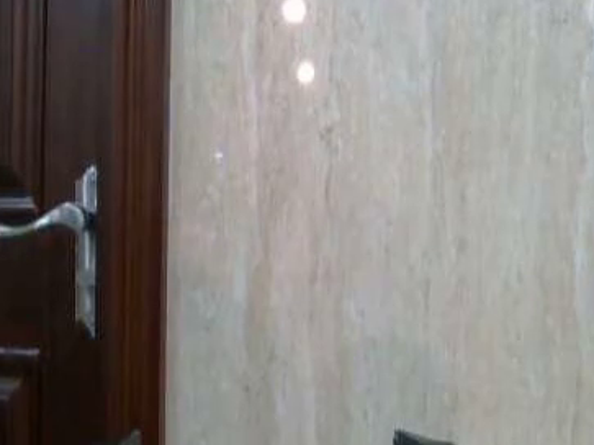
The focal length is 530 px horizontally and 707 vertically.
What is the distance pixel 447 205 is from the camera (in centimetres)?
50.2

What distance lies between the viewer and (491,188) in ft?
1.647

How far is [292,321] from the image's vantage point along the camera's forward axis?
0.502m

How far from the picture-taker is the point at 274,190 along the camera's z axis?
1.666 ft

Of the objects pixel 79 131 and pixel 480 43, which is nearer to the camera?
pixel 480 43

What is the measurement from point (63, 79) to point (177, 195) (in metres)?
0.228

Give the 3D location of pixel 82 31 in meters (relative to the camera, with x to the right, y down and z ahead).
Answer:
(-0.258, -0.171, 0.623)

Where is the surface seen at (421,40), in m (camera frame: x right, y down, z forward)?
(0.111, -0.125, 0.510)

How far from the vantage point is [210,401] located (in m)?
0.501

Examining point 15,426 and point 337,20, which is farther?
point 15,426

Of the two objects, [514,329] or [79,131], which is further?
[79,131]

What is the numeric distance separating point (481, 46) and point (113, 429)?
43.6 cm

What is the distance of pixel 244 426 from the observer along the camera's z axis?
49.9 cm

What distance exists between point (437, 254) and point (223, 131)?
0.218 metres

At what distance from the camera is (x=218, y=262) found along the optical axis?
1.662 feet

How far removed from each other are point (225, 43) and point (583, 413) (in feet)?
1.357

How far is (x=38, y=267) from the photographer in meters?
0.609

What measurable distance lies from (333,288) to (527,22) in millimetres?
249

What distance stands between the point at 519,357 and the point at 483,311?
44 millimetres

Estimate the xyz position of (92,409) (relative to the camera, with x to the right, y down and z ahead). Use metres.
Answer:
(-0.244, 0.167, 0.598)

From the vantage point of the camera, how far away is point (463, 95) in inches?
19.95
